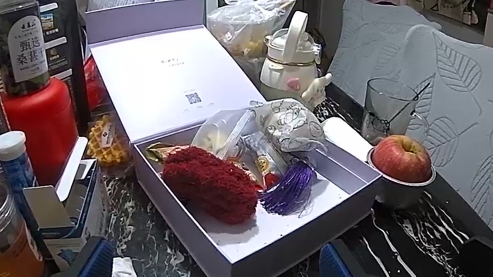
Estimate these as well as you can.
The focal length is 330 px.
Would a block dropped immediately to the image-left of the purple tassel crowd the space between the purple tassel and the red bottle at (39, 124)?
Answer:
yes
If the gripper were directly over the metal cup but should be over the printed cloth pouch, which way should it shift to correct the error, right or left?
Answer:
left
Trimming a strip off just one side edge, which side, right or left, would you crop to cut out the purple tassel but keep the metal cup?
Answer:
left
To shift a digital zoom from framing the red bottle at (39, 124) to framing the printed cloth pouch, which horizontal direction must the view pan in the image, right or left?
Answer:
right
